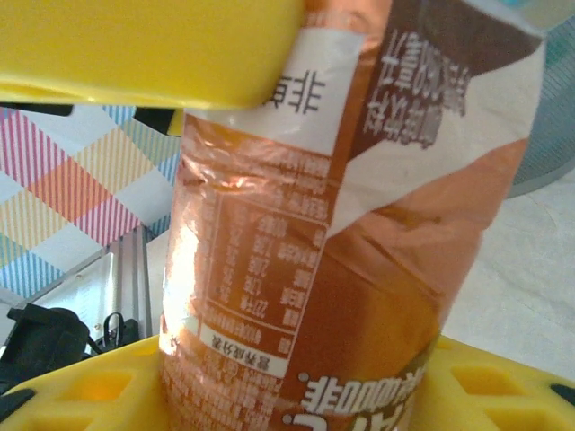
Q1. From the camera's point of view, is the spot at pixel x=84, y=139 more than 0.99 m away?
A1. no

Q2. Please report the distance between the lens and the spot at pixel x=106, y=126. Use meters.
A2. about 0.528 m

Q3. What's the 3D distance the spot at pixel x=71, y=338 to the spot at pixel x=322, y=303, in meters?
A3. about 0.357 m

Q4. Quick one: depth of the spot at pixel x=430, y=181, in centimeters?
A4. about 4.8 cm

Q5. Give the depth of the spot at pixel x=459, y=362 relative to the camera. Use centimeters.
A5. about 7.1 cm

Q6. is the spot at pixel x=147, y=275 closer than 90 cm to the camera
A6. yes

